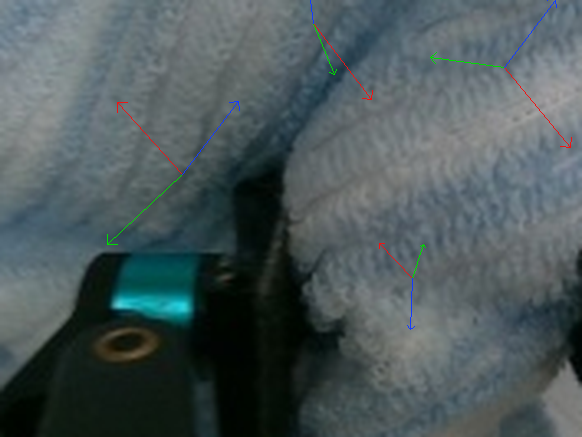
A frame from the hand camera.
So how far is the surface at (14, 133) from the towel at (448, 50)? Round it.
0.06 m
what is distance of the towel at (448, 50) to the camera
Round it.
0.07 m
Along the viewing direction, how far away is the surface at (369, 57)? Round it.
0.08 m
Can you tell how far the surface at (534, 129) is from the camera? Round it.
0.07 m
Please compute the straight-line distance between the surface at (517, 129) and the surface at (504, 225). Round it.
0.01 m
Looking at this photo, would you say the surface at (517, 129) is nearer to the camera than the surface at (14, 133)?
Yes
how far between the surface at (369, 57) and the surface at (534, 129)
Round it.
0.02 m
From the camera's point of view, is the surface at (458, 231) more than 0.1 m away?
No
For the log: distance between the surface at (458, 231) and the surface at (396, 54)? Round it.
0.02 m
